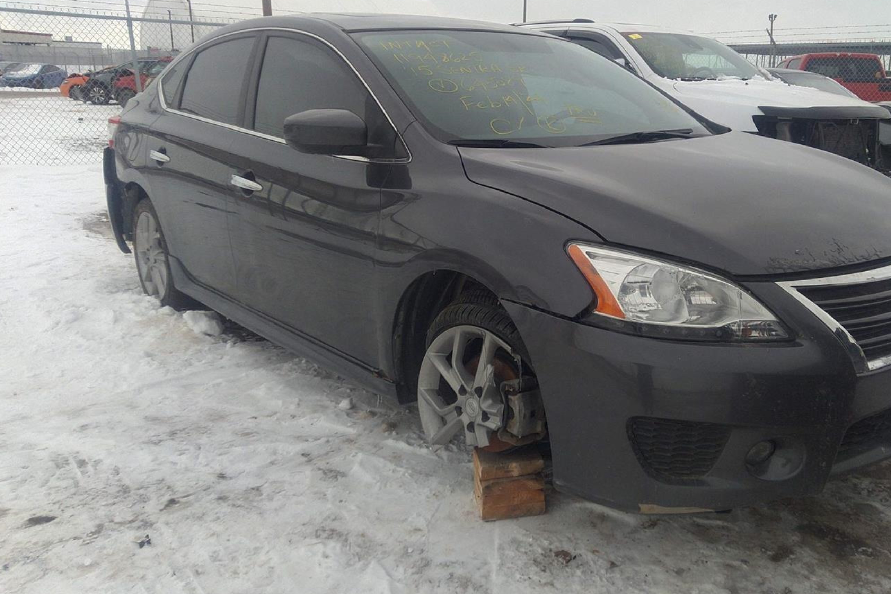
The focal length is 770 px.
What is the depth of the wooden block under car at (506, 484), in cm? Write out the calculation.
Opposite edges: (473, 485), (550, 485)
Physical span ~ 24.2 cm
Apparent span = 550 - 473 = 77 px
Distance = focal length * physical span / apparent span = 770 * 24.2 / 77 = 242.0 cm
